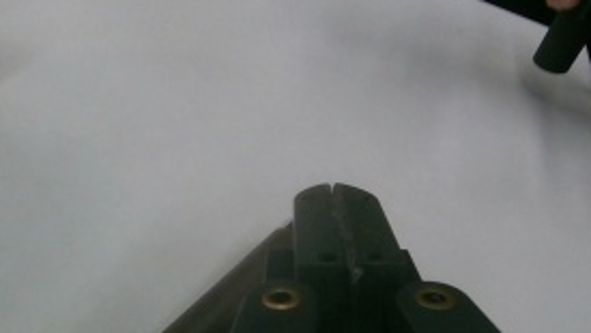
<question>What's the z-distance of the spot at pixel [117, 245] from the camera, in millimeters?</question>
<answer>It's roughly 162 mm from the lens.</answer>
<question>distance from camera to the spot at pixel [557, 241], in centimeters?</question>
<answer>About 22.3 cm from the camera.</answer>
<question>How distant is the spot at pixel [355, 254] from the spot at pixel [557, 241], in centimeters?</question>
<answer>I'd say 18.5 cm.</answer>
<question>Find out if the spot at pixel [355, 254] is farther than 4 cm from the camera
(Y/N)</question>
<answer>Y</answer>
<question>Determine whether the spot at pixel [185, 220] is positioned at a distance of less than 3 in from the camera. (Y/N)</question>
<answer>N</answer>
